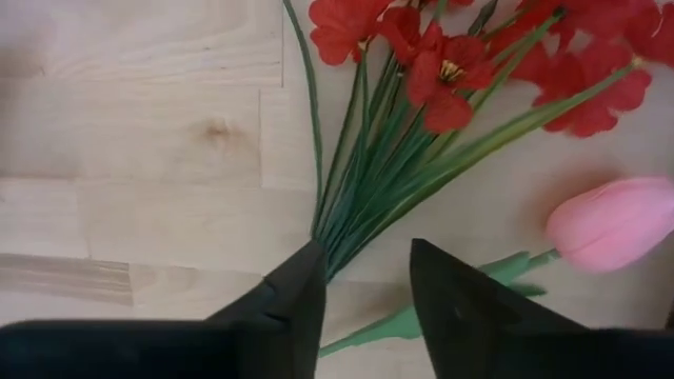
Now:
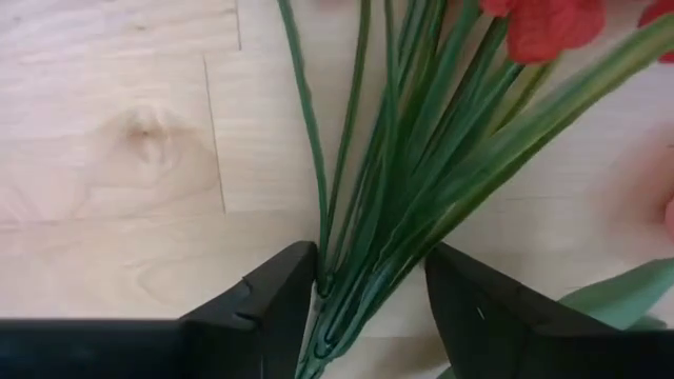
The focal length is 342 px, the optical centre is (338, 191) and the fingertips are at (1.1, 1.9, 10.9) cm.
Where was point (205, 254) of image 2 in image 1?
[246, 212]
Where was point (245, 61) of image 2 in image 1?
[284, 94]
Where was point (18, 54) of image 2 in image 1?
[148, 77]
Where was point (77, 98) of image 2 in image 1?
[179, 106]
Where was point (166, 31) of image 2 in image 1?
[238, 71]
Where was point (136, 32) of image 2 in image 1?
[219, 70]
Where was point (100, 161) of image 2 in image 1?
[186, 146]
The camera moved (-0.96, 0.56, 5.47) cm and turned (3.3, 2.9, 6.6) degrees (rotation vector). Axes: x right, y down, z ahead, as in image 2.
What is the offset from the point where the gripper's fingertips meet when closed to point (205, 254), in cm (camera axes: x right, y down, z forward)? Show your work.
In image 1: (246, 212)
Lens distortion: small
With the camera's turn undone = (246, 212) rotated by (-3.3, -2.9, -6.6) degrees = (231, 244)
Shift in x = 231 - 205 = 26 px
Pixels from centre = 231 - 338 = -107 px
Depth = (focal length * move right - pixels from centre * move ahead) / shift = (342 * (-0.96) - (-107) * 5.47) / 26 = (-328.32 - (-585.29)) / 26 = 256.97 / 26 = 9.9 cm
Right of the camera = (x - centre x) * depth / focal length = (205 - 338) * 9.9 / 342 = -3.9 cm
Down from the camera = (y - centre y) * depth / focal length = (254 - 191) * 9.9 / 342 = 1.8 cm
Offset = (right, down, depth) - fingertips = (-3.9, 1.8, 9.9) - (1.1, 1.9, 10.9) = (-5.0, -0.1, -1.0) cm
Is that point where the fingertips would close? maybe
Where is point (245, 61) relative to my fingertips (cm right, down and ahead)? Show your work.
In image 1: (284, 94)
Lens distortion: small
With the camera's turn undone = (284, 94) rotated by (-3.3, -2.9, -6.6) degrees = (257, 122)
Shift in y = 122 - 61 = 61 px
Pixels from centre = 122 - 191 = -69 px
Depth = (focal length * move down - pixels from centre * move ahead) / shift = (342 * 0.56 - (-69) * 5.47) / 61 = (191.52 - (-377.43)) / 61 = 568.95 / 61 = 9.3 cm
Right of the camera = (x - centre x) * depth / focal length = (245 - 338) * 9.3 / 342 = -2.5 cm
Down from the camera = (y - centre y) * depth / focal length = (61 - 191) * 9.3 / 342 = -3.5 cm
Offset = (right, down, depth) - fingertips = (-2.5, -3.5, 9.3) - (1.1, 1.9, 10.9) = (-3.6, -5.4, -1.6) cm
Is that point where the fingertips would close? no
